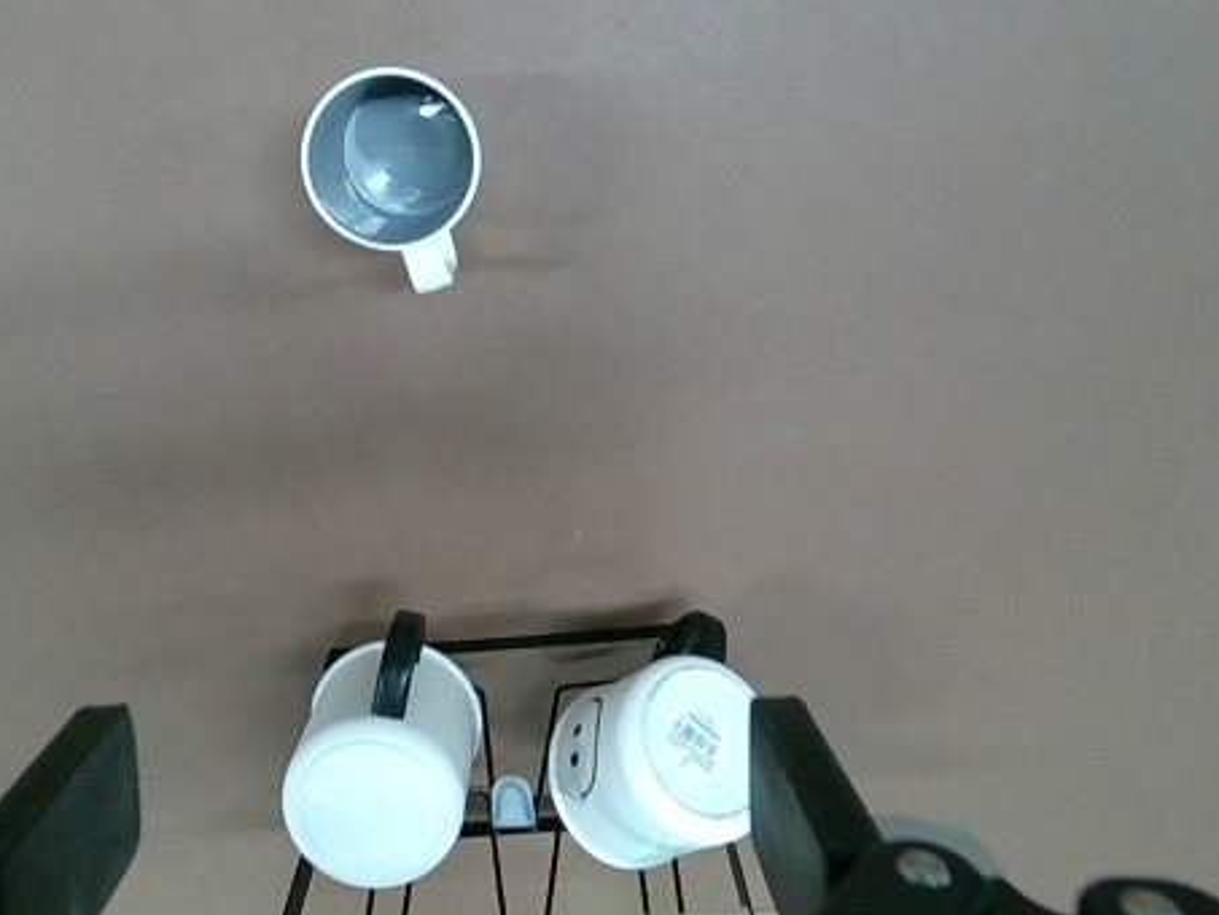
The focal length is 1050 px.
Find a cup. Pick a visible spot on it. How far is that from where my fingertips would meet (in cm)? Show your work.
Where the fingertips would meet: at (444, 719), depth: about 16.4 cm
Cup: at (378, 779), depth: about 48.2 cm
Forward = object depth - fingertip depth = 48.2 - 16.4 = 31.8 cm
Right of the fingertips: about -5.2 cm
Down from the fingertips: about 14.4 cm
Distance = sqrt(forward^2 + right^2 + down^2) = sqrt(31.8^2 + (-5.2)^2 + 14.4^2) = 35.3 cm
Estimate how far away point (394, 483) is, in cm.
60.5
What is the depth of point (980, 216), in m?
0.564
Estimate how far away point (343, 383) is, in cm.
59.1
